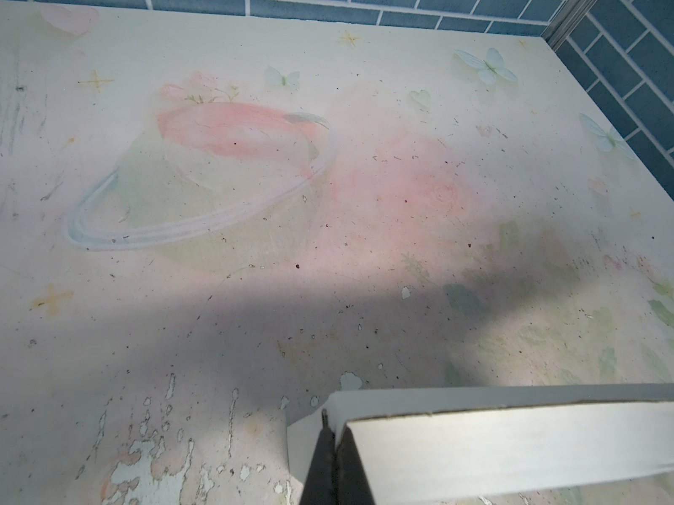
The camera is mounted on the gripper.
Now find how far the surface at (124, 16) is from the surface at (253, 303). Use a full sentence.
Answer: The real-world distance between the surface at (253, 303) and the surface at (124, 16) is approximately 36.8 cm.
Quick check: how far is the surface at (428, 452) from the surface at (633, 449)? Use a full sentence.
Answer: A string stretched from the surface at (428, 452) to the surface at (633, 449) would measure 9.8 cm.
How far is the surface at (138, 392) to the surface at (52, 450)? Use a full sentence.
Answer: distance from the surface at (138, 392) to the surface at (52, 450) is roughly 5.3 cm
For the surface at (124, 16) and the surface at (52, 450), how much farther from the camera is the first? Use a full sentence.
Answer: Taking the surface at (52, 450) as the reference, the surface at (124, 16) is farther away by 18.6 cm.
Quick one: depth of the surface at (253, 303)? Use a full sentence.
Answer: From the look of it, the surface at (253, 303) is 24.1 cm from the camera.
